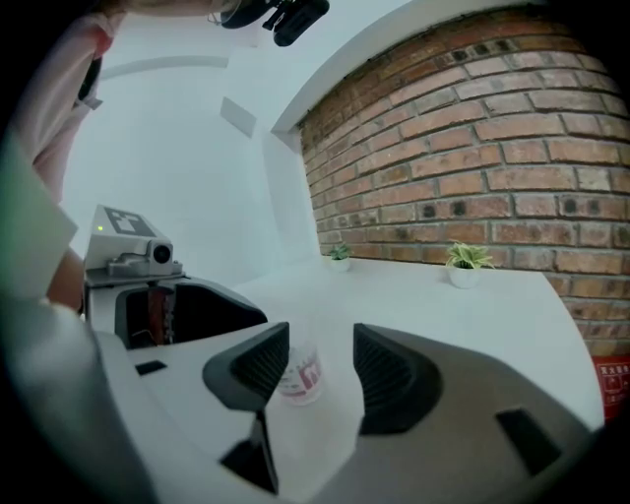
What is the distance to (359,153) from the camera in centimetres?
44.3

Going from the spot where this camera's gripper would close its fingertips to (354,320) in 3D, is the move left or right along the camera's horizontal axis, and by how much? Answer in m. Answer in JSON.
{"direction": "right", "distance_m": 0.065}

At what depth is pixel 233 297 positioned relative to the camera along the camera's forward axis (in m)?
0.123

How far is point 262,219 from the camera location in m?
0.697

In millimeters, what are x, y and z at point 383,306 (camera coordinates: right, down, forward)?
(115, 105, 245)

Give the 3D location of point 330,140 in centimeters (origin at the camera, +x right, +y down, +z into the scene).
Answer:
(4.3, -43.7, 52.2)

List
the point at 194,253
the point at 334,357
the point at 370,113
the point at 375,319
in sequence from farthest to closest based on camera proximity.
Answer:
the point at 194,253, the point at 370,113, the point at 375,319, the point at 334,357

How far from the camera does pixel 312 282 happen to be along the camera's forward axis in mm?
420

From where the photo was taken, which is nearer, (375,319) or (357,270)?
(375,319)

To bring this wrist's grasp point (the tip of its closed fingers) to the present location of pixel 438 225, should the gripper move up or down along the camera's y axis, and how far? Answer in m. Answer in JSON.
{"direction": "up", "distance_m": 0.111}

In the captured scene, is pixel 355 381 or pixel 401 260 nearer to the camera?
pixel 355 381

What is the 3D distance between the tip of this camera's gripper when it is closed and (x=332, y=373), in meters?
0.099

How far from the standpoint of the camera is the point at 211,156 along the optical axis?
556 millimetres

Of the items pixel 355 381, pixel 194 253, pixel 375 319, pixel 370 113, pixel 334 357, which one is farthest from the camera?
pixel 194 253

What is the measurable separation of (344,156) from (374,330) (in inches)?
22.69

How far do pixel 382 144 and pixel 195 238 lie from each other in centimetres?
80.3

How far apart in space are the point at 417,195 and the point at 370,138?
0.239 metres

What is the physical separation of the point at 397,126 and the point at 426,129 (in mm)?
87

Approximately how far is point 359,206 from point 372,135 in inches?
9.47

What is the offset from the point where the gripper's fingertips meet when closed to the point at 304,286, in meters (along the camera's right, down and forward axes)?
(-0.034, 0.053, 0.291)

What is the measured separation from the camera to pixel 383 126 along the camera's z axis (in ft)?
1.159

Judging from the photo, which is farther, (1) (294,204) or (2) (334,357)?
(1) (294,204)

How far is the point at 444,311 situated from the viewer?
0.186 meters

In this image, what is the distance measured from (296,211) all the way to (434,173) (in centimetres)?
55.0

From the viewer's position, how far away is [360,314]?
23.9cm

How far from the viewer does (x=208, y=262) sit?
1.887ft

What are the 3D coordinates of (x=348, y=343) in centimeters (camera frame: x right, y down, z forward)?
(4.1, 13.1, 18.4)
